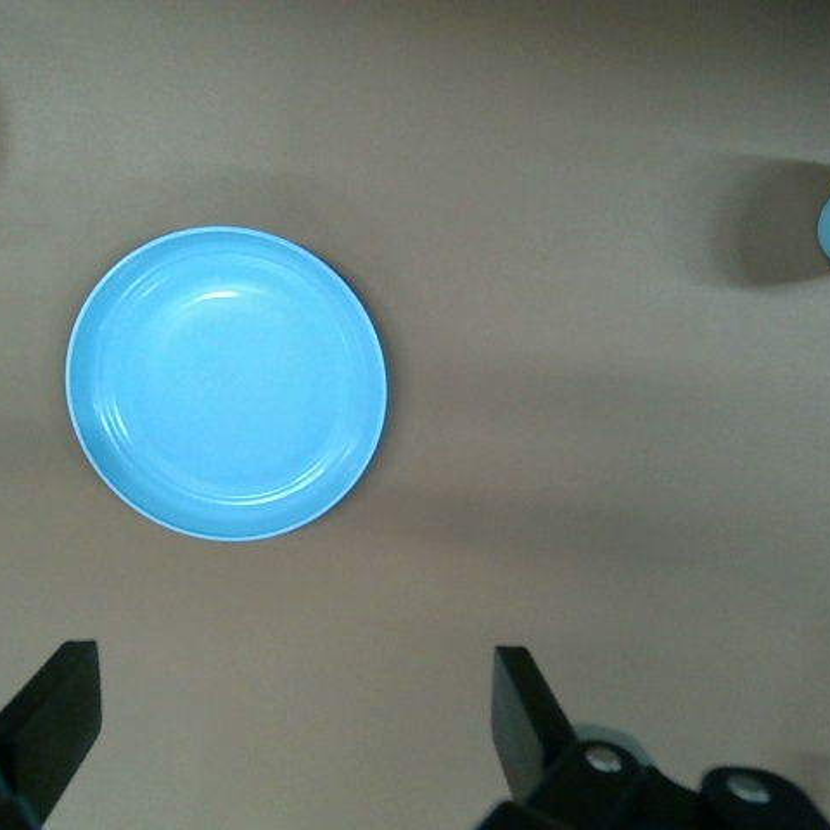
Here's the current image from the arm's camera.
Q1. For my lab report, what is the width of the blue plate near (225, 363), in mm?
A1. The real width of the blue plate near (225, 363) is roughly 200 mm.

Q2. How far back from the lens is the blue plate near (225, 363), in mm?
A2. Looking through the camera, the blue plate near (225, 363) is about 431 mm away.

